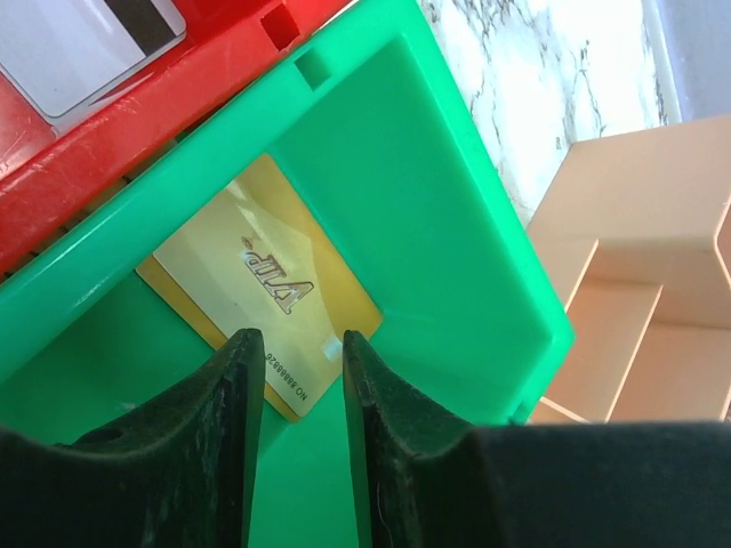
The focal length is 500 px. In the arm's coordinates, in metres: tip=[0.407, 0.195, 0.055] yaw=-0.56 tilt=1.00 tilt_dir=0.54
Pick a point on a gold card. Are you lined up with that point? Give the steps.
Gold card: pixel (247, 268)
Spot straight below the gripper: (250, 328)
Error right in the picture ≈ -0.002 m
Error up in the picture ≈ 0.021 m
Picture right, in the arm's axes = (cos(yaw), sin(yaw)) = (cos(-0.56), sin(-0.56)) = (0.847, -0.531)
Picture up, in the arm's axes = (-sin(yaw), cos(yaw)) = (0.531, 0.847)
Move = error right × picture right + error up × picture up = -0.002 × (0.847, -0.531) + 0.021 × (0.531, 0.847) = (0.009, 0.019) m
New position = tip + move = (0.407, 0.195) + (0.009, 0.019) = (0.416, 0.214) m
Distance to move = √(0.009² + 0.019²) = 0.021 m
Lined up (within 0.02 m)? 0.021 ≥ 0.02, so no
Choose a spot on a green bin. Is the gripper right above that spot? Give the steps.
Green bin: pixel (72, 345)
Spot straight below the gripper: (250, 328)
Error right in the picture ≈ -0.057 m
Error up in the picture ≈ -0.001 m
Picture right, in the arm's axes = (cos(yaw), sin(yaw)) = (cos(-0.56), sin(-0.56)) = (0.847, -0.531)
Picture up, in the arm's axes = (-sin(yaw), cos(yaw)) = (0.531, 0.847)
Move = error right × picture right + error up × picture up = -0.057 × (0.847, -0.531) + (-0.001) × (0.531, 0.847) = (-0.049, 0.029) m
New position = tip + move = (0.407, 0.195) + (-0.049, 0.029) = (0.358, 0.224) m
Distance to move = √((-0.049)² + 0.029²) = 0.057 m
Lined up (within 0.02 m)? 0.057 ≥ 0.02, so no
